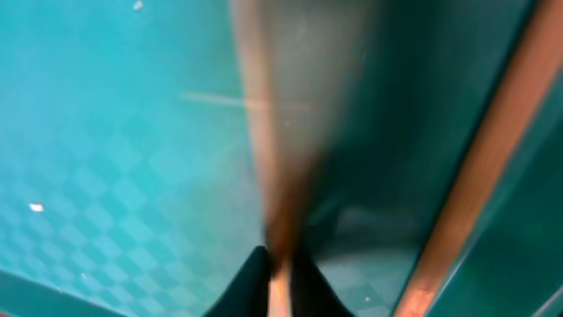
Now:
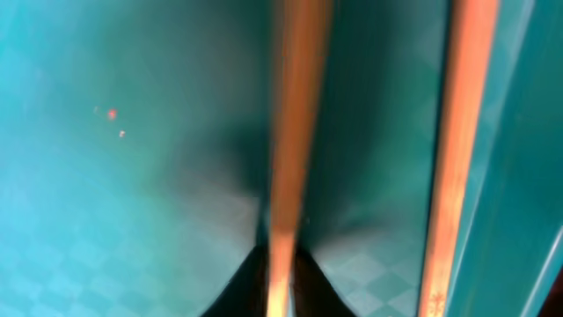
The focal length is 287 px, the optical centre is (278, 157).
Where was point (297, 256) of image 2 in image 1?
on the gripper
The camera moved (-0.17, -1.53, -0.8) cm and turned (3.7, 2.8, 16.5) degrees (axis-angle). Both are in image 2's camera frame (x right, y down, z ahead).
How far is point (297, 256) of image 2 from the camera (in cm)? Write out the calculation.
Match in image 1: it moves with the camera, so can't triangulate
Depth by eye ≈ 8.4 cm
